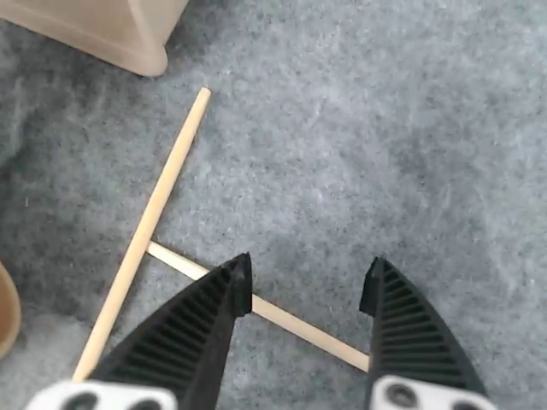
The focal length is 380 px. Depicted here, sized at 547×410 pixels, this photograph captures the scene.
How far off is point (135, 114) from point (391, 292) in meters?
0.117

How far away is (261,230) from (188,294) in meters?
0.054

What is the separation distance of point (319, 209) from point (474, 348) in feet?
0.266

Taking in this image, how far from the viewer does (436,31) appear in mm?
173

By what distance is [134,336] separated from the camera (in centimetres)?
8.7

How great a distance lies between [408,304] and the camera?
0.104 m

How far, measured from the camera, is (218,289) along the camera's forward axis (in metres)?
0.109

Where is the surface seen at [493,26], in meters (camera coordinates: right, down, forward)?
(0.096, -0.081, 0.175)

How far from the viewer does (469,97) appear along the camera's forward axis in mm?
169

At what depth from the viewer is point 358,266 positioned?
153 mm

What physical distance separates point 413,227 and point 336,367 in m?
0.063

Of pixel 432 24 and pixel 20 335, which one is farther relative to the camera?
pixel 432 24

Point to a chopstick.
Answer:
(257,308)

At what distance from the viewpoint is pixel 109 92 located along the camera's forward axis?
15.3 centimetres

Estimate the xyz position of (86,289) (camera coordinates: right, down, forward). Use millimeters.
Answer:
(-71, 31, 141)

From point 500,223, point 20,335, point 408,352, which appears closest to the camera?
point 408,352

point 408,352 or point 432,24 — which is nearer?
point 408,352

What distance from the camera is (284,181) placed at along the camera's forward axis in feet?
0.510
